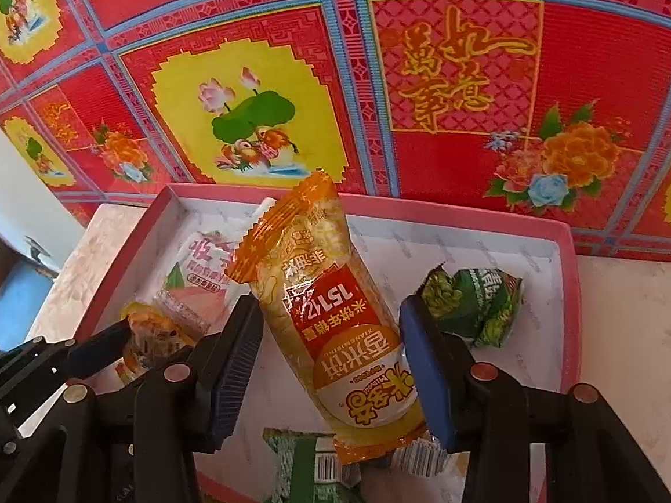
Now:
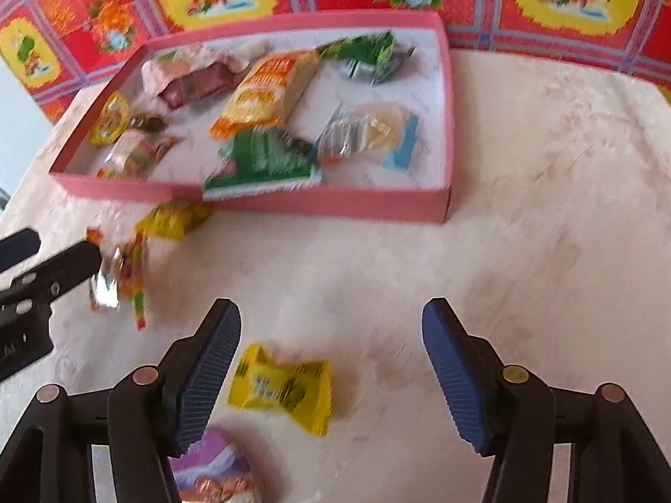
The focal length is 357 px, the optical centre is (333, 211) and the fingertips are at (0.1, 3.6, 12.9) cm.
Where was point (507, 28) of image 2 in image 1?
[641, 233]
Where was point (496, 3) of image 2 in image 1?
[639, 207]
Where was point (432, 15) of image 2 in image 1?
[559, 224]
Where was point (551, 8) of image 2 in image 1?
out of view
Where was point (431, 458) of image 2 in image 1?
out of view
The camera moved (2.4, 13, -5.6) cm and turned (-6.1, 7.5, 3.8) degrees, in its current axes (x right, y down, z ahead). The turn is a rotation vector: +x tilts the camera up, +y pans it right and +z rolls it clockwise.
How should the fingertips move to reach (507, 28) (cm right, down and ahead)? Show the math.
In image 1: (641, 233)
Lens distortion: too large to triangulate
Depth by eye ≈ 23.3 cm
Right of the camera ≈ 13.9 cm
Down from the camera ≈ -14.7 cm
Offset = (right, down, depth) - fingertips = (13.9, -14.7, 23.3) - (0.1, 3.6, 12.9) = (13.8, -18.3, 10.4) cm
Between the fingers? no
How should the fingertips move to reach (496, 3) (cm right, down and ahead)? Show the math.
In image 1: (639, 207)
Lens distortion: too large to triangulate
Depth by eye ≈ 21.7 cm
Right of the camera ≈ 12.3 cm
Down from the camera ≈ -15.8 cm
Offset = (right, down, depth) - fingertips = (12.3, -15.8, 21.7) - (0.1, 3.6, 12.9) = (12.2, -19.4, 8.8) cm
Between the fingers? no
